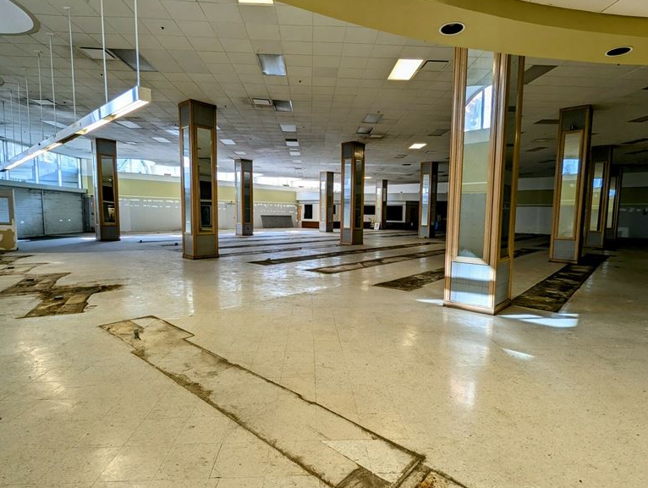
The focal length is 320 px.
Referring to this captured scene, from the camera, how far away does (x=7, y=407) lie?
2227 millimetres

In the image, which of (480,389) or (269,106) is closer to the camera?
(480,389)

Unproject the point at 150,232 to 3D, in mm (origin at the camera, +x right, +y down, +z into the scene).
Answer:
(-10884, -725, 20438)

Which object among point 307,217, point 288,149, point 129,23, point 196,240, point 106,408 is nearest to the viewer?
point 106,408

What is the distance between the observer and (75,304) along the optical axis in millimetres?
4712

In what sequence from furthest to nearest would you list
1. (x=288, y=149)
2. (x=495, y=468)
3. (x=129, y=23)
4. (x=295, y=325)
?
(x=288, y=149), (x=129, y=23), (x=295, y=325), (x=495, y=468)

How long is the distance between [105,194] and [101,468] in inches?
599

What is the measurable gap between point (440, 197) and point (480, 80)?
2592cm

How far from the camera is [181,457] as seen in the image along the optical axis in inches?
68.1

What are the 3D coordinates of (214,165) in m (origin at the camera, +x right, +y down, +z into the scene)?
(-3.16, -2.27, 9.39)

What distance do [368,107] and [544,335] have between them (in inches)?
296

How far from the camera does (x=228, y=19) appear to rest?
5148 mm

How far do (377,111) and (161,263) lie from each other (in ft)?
24.1

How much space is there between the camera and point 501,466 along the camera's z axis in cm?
165

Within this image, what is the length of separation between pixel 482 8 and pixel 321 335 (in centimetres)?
345

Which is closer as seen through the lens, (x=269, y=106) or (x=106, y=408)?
(x=106, y=408)

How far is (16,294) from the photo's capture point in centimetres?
523

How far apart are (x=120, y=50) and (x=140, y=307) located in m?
5.10

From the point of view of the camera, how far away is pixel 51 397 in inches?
92.2

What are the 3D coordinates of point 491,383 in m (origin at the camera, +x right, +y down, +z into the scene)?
(1.36, 1.13, 2.52)

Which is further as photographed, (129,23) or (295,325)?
(129,23)

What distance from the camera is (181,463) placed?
66.4 inches

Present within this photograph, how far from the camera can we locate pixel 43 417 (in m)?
2.10
